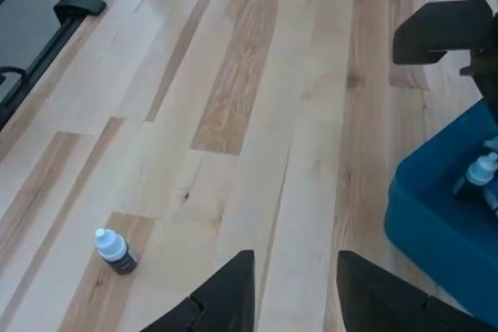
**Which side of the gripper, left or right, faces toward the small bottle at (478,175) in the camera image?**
right

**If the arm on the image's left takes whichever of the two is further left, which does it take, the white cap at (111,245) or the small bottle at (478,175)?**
the white cap

